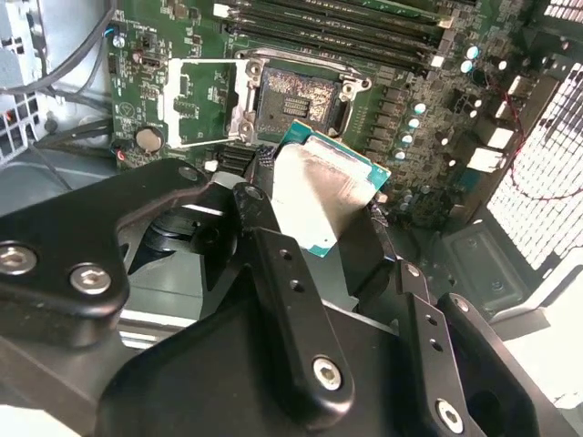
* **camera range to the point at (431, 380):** 0.072 metres.
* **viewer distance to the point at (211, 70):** 0.268 metres.
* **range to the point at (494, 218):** 0.277 metres.
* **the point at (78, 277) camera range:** 0.060 metres.
